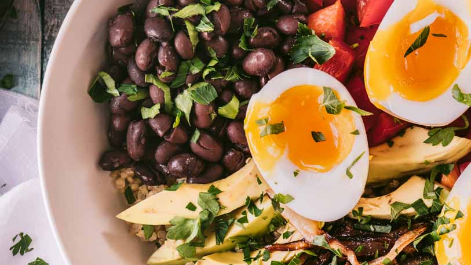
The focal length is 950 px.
For this image, determine the depth of the pile of black beans near (172, 44).
1. 7 inches
2. 2 inches
3. 3 inches
4. 13 inches
Answer:
4.
Let me know the depth of the green avocado wedge near (412, 155).
1. 13 inches
2. 7 inches
Answer:
1.
Depth of the spot at (386, 90) from the viewer?
1. 7 inches
2. 13 inches
Answer:
2.
From the camera, how far is the avocado slice near (189, 195)?
1. 13 inches
2. 9 inches
3. 20 inches
4. 6 inches
Answer:
1.
